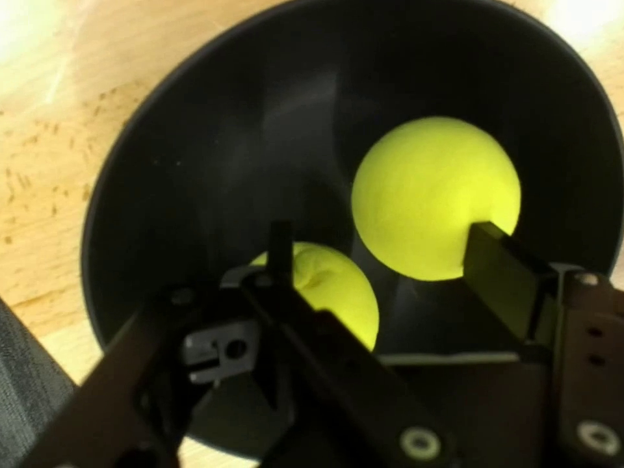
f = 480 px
<question>Does the camera see the surface at (x=127, y=268) from a shorter distance than the surface at (x=609, y=80)? Return a boolean.</question>
<answer>True</answer>
<question>What is the depth value of the surface at (x=110, y=224)? Answer in metres. Roughly is fine. Answer in a sentence.</question>
<answer>From the viewpoint of this photo, the surface at (x=110, y=224) is 0.14 m away.</answer>
<question>Along the viewing direction, how far away is the surface at (x=147, y=374)? Answer in metres. Roughly is fine. Answer in a sentence.</question>
<answer>Judging by eye, the surface at (x=147, y=374) is 0.09 m from the camera.</answer>
<question>Which of the surface at (x=442, y=329) or the surface at (x=310, y=335) is the shorter distance from the camera? Answer in a sentence.</question>
<answer>Between the surface at (x=442, y=329) and the surface at (x=310, y=335), the lens is nearest to the surface at (x=310, y=335).</answer>
<question>How far into the scene is the surface at (x=312, y=104), counting from the camera? Answer in metres. Roughly is fine. Answer in a sentence.</question>
<answer>The camera is separated from the surface at (x=312, y=104) by 0.17 m.</answer>
<question>If you stretched a string from the surface at (x=312, y=104) straight to the surface at (x=110, y=224), how long would it be? Answer in metres. Roughly is fine. Answer in a sentence.</question>
<answer>Measured point to point, the surface at (x=312, y=104) and the surface at (x=110, y=224) are 0.08 m apart.</answer>
